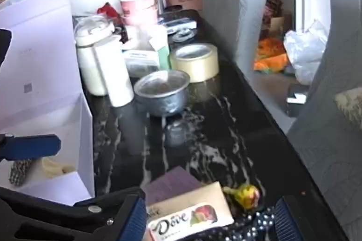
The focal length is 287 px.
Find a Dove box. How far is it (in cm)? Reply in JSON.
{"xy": [191, 222], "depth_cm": 27.3}
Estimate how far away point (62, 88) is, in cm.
48.0
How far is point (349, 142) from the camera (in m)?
0.470
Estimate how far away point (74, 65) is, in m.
0.494
